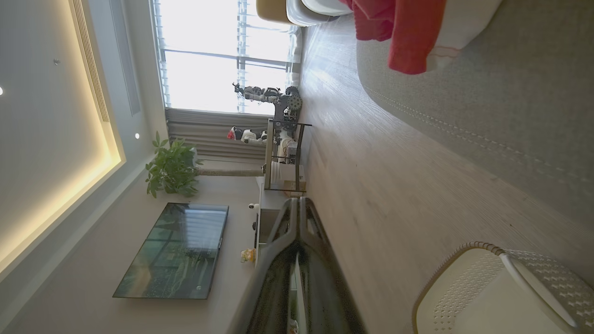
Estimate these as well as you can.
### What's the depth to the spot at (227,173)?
approximately 3.14m

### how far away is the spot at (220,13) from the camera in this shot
approximately 3.31m

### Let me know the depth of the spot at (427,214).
approximately 0.69m

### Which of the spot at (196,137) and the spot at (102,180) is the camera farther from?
the spot at (196,137)

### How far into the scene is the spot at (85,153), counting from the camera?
approximately 2.81m

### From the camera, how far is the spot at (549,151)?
approximately 0.15m

